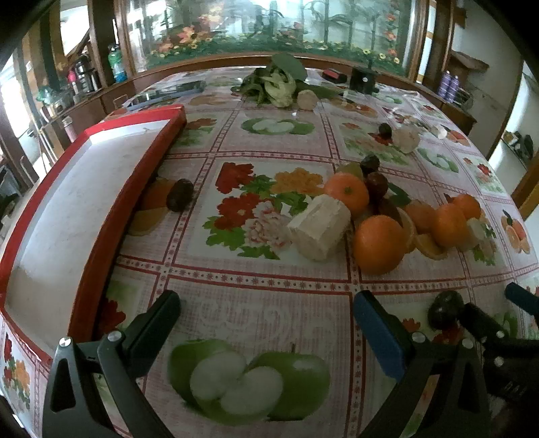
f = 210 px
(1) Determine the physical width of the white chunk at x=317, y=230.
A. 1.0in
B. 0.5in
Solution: A. 1.0in
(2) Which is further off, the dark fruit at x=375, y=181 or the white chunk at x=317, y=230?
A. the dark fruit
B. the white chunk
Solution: A. the dark fruit
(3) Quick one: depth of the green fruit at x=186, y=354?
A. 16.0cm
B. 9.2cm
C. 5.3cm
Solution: B. 9.2cm
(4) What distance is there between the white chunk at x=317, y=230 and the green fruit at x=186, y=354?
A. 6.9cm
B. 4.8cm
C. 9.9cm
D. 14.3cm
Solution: C. 9.9cm
